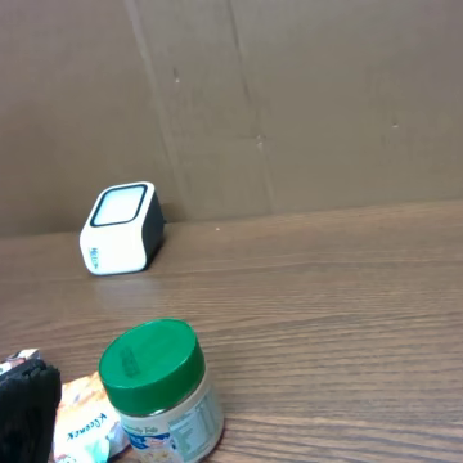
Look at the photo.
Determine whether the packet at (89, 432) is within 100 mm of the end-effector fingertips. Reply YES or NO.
NO
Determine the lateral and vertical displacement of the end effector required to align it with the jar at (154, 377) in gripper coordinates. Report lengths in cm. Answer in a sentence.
The alignment correction needed for the jar at (154, 377) in the end effector's frame is 7.2 cm to the left and 11.4 cm down.
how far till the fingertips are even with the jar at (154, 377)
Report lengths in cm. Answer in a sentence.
Depth-wise, along the approach, the jar at (154, 377) lies in front of the fingers by 11.8 cm.
